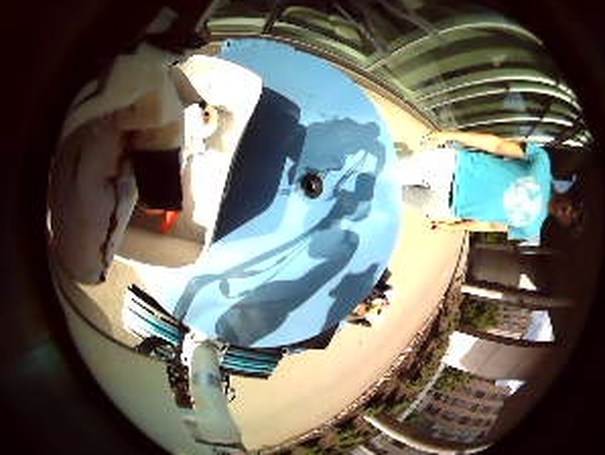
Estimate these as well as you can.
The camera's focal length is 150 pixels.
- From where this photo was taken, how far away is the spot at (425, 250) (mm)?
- 2408 mm
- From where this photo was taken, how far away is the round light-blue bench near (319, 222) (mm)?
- 466 mm
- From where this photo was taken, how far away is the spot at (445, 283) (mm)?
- 3591 mm
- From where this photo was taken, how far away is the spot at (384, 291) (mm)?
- 1564 mm
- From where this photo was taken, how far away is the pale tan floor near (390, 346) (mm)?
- 2368 mm
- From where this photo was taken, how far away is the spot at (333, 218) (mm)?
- 487 mm
